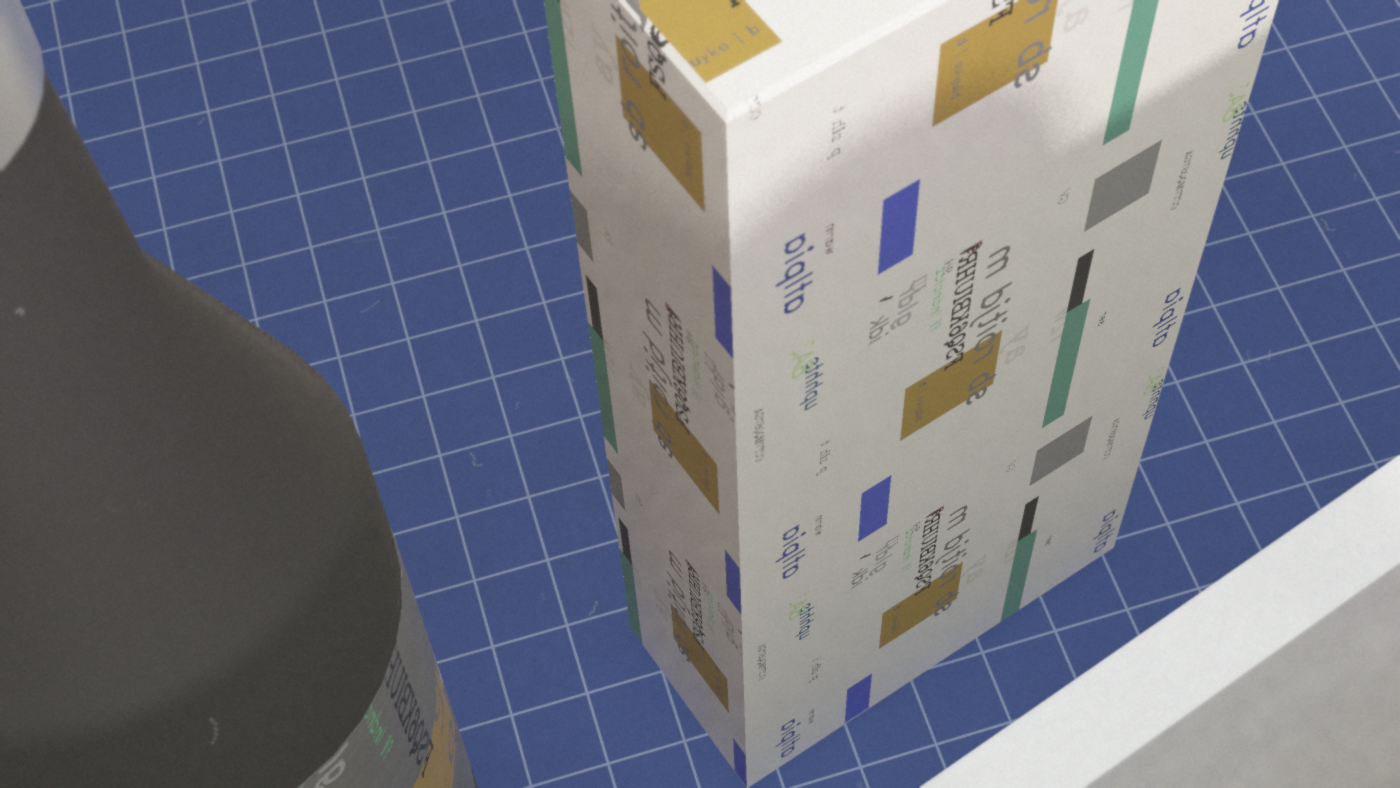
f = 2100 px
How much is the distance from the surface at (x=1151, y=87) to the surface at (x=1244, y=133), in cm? 19.0 centimetres
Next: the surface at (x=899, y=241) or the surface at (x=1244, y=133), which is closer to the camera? The surface at (x=899, y=241)
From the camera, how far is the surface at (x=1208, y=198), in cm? 29.3 centimetres
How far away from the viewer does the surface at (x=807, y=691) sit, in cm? 34.7 centimetres
